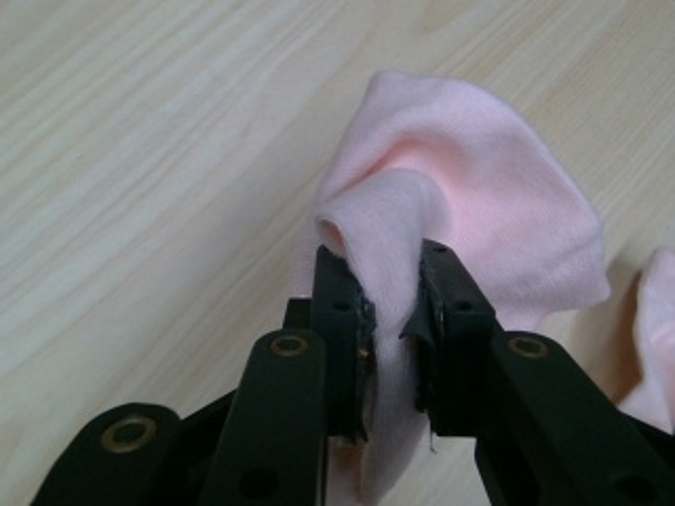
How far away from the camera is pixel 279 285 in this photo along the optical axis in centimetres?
16.0

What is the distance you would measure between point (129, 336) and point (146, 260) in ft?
0.08

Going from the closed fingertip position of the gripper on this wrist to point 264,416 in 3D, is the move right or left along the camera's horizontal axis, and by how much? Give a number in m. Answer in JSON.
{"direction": "left", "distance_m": 0.020}

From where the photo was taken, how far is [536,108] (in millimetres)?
184

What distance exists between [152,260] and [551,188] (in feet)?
0.42

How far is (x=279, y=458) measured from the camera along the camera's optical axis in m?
0.05

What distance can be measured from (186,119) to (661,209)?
19.0cm

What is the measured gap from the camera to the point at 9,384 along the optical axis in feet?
0.47

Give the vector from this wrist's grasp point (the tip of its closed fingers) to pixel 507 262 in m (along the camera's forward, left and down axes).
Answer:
(0.014, -0.037, -0.005)

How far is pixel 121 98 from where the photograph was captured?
0.541 ft

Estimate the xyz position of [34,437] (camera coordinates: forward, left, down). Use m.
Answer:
(0.143, 0.095, 0.058)

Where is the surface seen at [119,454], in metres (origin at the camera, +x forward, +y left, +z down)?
(0.056, 0.027, 0.025)

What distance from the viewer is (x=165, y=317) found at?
0.505ft

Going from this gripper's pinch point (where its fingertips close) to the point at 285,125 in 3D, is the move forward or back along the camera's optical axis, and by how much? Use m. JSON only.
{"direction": "forward", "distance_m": 0.057}

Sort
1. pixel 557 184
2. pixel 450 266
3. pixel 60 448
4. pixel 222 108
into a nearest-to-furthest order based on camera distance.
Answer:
pixel 450 266, pixel 557 184, pixel 60 448, pixel 222 108

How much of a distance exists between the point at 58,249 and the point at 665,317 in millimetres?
213

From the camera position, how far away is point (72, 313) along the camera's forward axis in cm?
15.1

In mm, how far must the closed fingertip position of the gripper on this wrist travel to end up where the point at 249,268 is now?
62

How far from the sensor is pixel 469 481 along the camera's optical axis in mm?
156

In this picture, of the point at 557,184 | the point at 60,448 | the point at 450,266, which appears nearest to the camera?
the point at 450,266

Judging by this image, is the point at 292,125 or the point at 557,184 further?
the point at 292,125

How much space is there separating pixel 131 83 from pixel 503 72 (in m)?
0.14

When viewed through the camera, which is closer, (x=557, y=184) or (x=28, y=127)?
(x=557, y=184)

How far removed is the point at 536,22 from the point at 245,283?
0.533 feet

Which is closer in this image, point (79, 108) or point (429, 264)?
point (429, 264)

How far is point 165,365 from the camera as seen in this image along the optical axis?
15.1cm

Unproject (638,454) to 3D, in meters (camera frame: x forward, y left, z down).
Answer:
(0.051, -0.034, 0.023)
